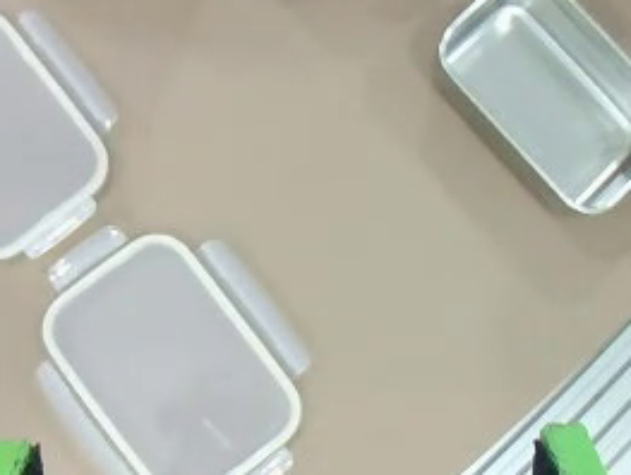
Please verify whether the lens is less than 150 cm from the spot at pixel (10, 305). Yes
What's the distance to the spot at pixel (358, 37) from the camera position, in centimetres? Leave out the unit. 69.1
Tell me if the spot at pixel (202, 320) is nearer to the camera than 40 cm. No
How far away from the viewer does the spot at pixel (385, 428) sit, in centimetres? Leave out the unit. 64.5
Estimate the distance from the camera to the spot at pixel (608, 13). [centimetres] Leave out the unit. 72.6
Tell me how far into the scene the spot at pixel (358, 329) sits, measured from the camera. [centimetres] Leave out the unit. 65.4
